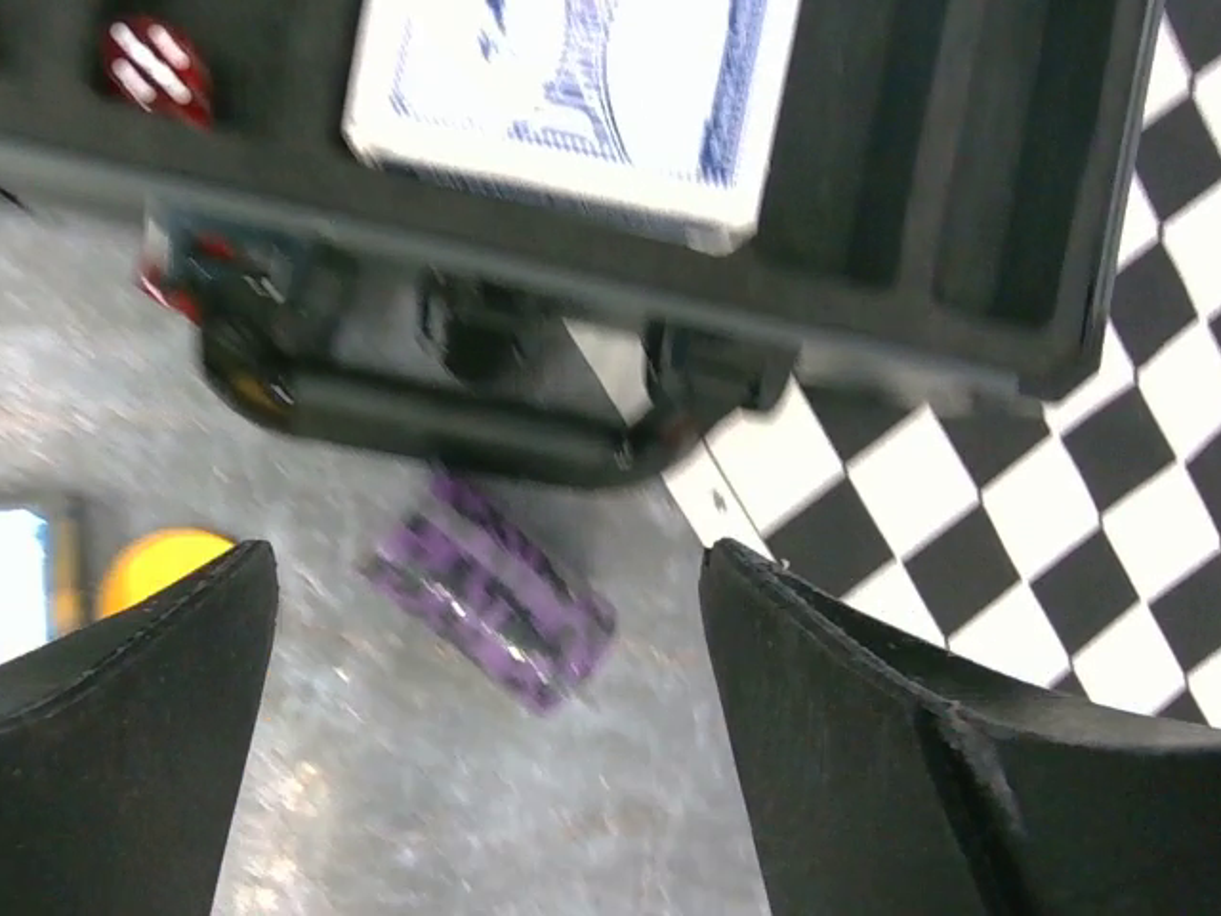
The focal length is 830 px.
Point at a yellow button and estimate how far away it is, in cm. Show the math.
Position in the image: (170, 552)
Edges: (100, 594), (207, 531)
Size in the image = √((207 - 100)² + (594 - 531)²) = 124 px
True size ≈ 3.4 cm
Distance from the camera = focal length · true size / size in the image = 830 · 3.4 / 124 = 22.8 cm
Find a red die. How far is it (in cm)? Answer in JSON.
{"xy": [153, 65], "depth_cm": 17.9}
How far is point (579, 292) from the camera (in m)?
0.193
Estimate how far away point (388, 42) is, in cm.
17.7
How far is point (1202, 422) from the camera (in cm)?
29.8
